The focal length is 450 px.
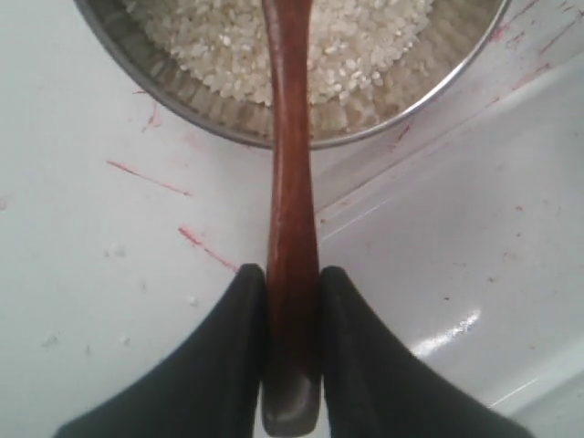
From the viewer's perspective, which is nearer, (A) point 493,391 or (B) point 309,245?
(B) point 309,245

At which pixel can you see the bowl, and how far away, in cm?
[211,104], 14.3 cm

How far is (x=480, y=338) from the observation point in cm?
26.7

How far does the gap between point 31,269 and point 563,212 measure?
10.80 inches

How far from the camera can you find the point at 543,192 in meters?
0.25

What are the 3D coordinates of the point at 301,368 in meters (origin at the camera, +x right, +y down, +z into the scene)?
(0.002, 0.038, 0.103)

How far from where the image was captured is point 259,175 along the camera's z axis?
21.2 centimetres

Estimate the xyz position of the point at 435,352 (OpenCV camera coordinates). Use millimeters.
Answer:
(84, 89, 263)

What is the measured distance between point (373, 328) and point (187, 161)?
0.14 metres

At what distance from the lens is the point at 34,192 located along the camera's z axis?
0.19 m

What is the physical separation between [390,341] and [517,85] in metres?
0.19

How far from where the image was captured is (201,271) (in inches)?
8.65

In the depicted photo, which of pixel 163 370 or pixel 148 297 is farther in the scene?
pixel 148 297

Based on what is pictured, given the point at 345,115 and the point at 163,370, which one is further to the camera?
the point at 345,115

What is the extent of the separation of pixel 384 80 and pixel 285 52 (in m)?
0.07

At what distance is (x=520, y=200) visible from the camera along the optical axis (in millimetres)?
246

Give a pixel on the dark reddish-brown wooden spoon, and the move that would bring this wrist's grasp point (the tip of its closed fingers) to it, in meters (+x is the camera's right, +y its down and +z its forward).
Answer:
(290, 164), offset (0.000, -0.040, -0.015)

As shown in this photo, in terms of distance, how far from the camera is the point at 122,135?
0.638 ft

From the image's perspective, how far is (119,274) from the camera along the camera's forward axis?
21.2 centimetres
